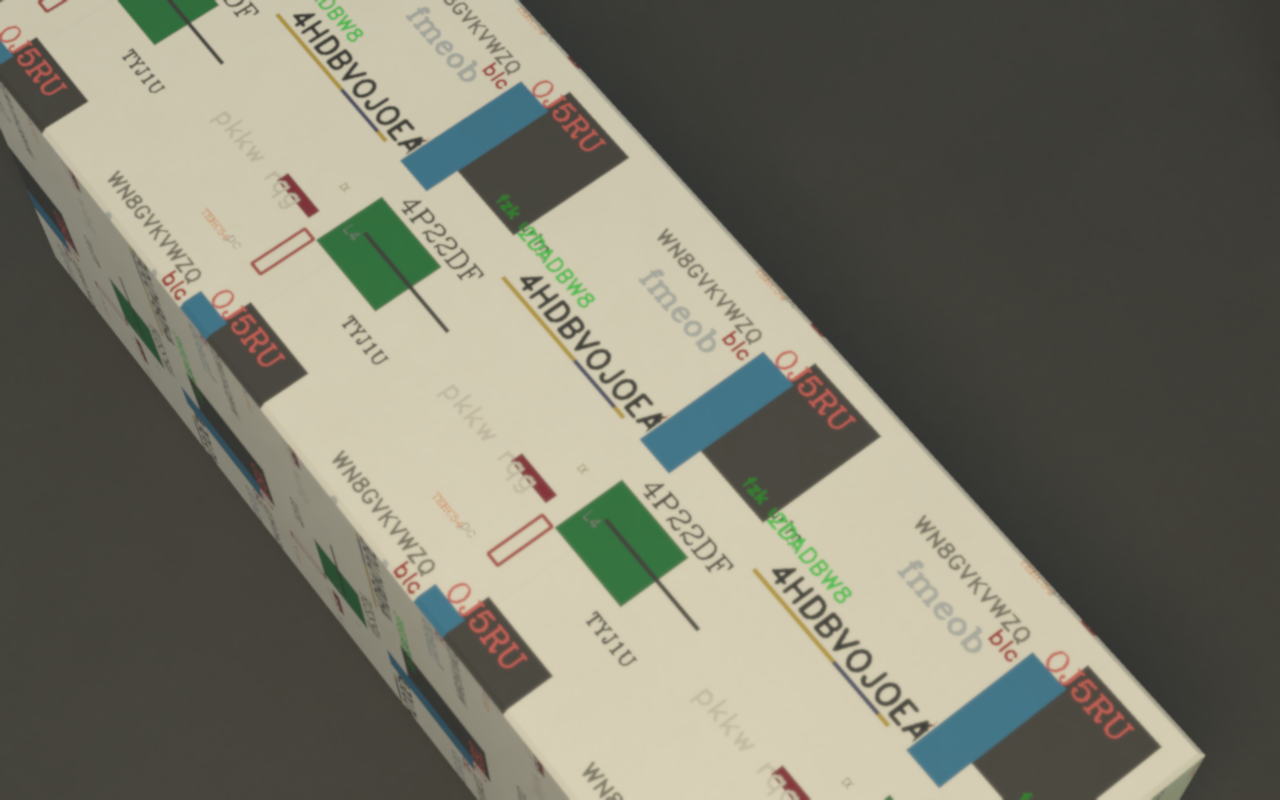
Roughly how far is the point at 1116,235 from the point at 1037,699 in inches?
5.44

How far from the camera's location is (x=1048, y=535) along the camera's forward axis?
0.445 meters

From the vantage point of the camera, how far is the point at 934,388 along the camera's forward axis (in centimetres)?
45.7

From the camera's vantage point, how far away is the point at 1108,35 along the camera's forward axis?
1.602ft

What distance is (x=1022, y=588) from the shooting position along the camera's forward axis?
36.2 centimetres

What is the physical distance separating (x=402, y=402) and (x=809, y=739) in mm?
75

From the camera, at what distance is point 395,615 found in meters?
0.383

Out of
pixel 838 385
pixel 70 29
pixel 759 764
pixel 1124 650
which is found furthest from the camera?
pixel 1124 650

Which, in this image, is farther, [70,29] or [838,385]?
[70,29]

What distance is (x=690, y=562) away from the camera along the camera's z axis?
1.193 ft

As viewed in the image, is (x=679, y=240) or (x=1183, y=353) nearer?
(x=679, y=240)

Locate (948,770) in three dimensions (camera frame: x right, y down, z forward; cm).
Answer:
(4.1, 4.9, 35.0)

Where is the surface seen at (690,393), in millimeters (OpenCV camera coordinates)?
(7, -1, 375)

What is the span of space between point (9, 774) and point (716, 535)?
0.136m

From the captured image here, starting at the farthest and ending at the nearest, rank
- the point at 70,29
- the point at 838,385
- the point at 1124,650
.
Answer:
the point at 1124,650
the point at 70,29
the point at 838,385

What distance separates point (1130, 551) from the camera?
0.444m

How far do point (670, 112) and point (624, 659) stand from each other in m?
0.152

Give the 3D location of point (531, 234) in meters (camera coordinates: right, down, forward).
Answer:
(-0.016, -0.024, 0.386)

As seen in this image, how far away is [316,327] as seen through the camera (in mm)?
380

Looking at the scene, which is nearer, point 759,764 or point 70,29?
point 759,764

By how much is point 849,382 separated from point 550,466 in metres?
0.044

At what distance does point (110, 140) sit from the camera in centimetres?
39.4

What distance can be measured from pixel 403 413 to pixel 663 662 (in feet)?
0.171
